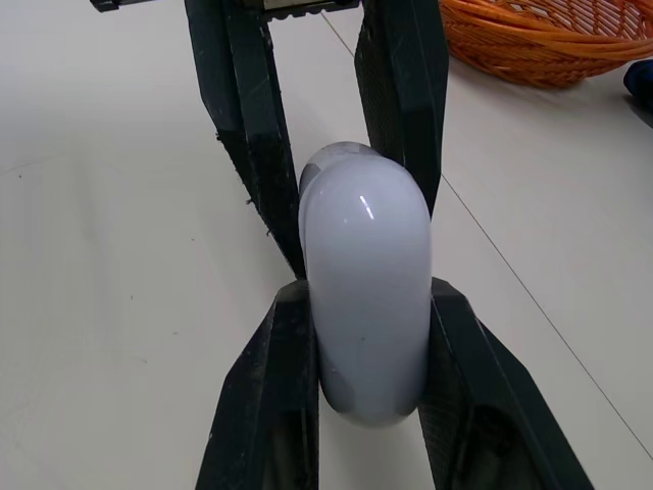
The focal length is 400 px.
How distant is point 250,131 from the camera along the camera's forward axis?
0.281 feet

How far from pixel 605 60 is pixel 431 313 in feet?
1.399

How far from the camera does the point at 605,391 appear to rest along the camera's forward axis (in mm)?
217

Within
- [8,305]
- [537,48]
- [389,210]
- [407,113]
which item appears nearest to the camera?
[389,210]

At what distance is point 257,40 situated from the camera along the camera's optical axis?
0.088m

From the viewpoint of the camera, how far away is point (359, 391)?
0.069m

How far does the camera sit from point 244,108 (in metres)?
0.086

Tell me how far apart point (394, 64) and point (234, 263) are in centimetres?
15.5

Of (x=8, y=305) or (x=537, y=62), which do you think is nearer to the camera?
(x=8, y=305)

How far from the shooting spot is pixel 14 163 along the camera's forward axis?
0.228 meters

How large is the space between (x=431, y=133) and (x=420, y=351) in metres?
0.049

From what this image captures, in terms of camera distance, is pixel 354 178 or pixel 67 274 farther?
pixel 67 274

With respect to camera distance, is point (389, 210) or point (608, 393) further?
point (608, 393)

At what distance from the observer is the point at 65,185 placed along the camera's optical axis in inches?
8.92

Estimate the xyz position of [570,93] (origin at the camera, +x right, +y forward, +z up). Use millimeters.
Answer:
(264, 429, 166)

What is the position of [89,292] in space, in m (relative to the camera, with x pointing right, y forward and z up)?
(-0.116, 0.191, -0.023)

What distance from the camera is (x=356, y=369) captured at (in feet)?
0.222

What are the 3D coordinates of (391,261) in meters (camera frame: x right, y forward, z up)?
(0.010, 0.063, -0.003)

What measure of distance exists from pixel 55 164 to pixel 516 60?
40.4 cm

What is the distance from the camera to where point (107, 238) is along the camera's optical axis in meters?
0.211

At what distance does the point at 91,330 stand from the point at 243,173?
0.456 ft

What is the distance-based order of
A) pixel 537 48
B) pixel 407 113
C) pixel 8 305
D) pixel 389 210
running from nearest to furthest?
pixel 389 210 → pixel 407 113 → pixel 8 305 → pixel 537 48
